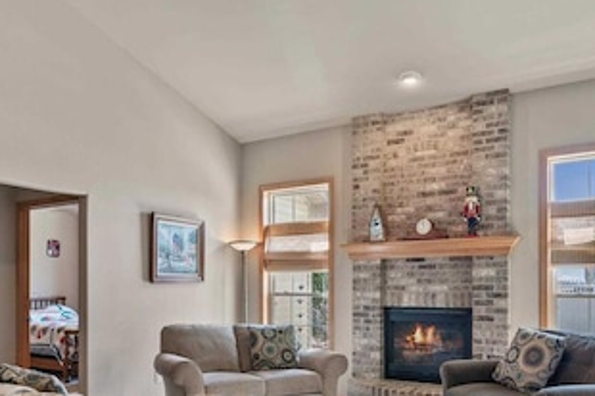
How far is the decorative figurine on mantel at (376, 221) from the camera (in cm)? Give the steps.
Opposite edges: (377, 204), (377, 241)
Physical size ≈ 35.6 cm
Size in the image = 241 - 204 = 37 px
Focal length ≈ 570 px
Depth = focal length · physical size / size in the image = 570 · 35.6 / 37 = 548.4 cm
